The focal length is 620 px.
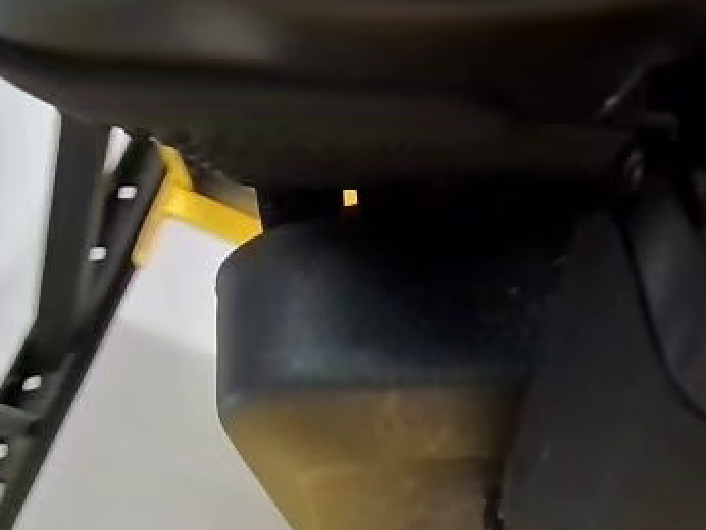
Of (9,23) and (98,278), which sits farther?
(98,278)

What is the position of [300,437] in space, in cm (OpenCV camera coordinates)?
(-0.7, 2.4, 8.7)

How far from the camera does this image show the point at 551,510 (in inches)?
2.82

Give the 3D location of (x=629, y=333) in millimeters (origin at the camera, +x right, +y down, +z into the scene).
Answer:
(29, 7, 61)

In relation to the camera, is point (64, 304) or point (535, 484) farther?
point (64, 304)

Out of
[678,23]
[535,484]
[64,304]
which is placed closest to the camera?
[678,23]

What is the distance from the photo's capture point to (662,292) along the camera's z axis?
5.7 centimetres

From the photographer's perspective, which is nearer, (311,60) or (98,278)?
(311,60)

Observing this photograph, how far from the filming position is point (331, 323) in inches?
3.32

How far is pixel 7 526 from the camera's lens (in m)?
0.549

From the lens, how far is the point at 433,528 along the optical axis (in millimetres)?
96

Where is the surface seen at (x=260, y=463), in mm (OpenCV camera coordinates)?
(-14, 30, 93)

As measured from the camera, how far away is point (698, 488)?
58mm

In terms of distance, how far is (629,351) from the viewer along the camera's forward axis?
0.061 meters

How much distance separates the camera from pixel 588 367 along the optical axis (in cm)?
6.6

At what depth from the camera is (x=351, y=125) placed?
64mm

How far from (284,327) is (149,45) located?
0.130 ft

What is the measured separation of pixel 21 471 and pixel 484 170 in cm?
58.6

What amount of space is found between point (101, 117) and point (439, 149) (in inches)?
1.36

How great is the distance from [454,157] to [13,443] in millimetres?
575

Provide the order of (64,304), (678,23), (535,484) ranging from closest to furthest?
(678,23) < (535,484) < (64,304)
